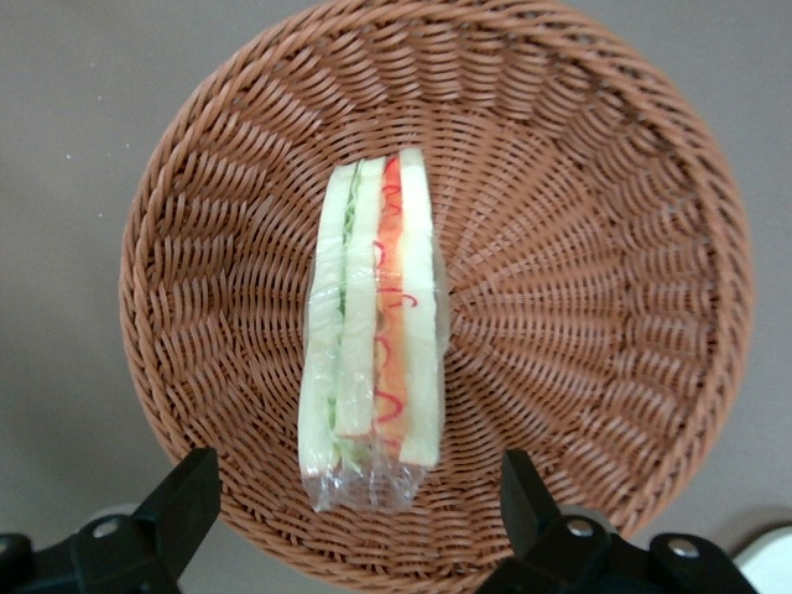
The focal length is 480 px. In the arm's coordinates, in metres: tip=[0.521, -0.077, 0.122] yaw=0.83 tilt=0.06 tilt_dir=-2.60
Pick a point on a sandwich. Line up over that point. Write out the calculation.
Sandwich: pixel (371, 334)
Where the gripper would land: (363, 457)
Error right in the picture ~ 0.002 m
Error up in the picture ~ 0.040 m
Picture right, in the arm's axes = (cos(yaw), sin(yaw)) = (cos(0.83), sin(0.83)) = (0.675, 0.738)
Picture up, in the arm's axes = (-sin(yaw), cos(yaw)) = (-0.738, 0.675)
Move = error right * picture right + error up * picture up = 0.002 * (0.675, 0.738) + 0.040 * (-0.738, 0.675) = (-0.028, 0.028) m
Goal = tip + move = (0.521, -0.077) + (-0.028, 0.028) = (0.493, -0.049) m
Distance to move = sqrt((-0.028)**2 + 0.028**2) = 0.040 m
Lined up before the move (within 0.02 m)? 0.040 >= 0.02, so no
